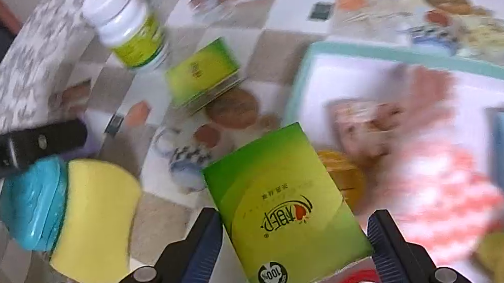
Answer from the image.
the green tissue pack width, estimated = 4.6 cm
farther one between the green tissue pack and the tray = The tray
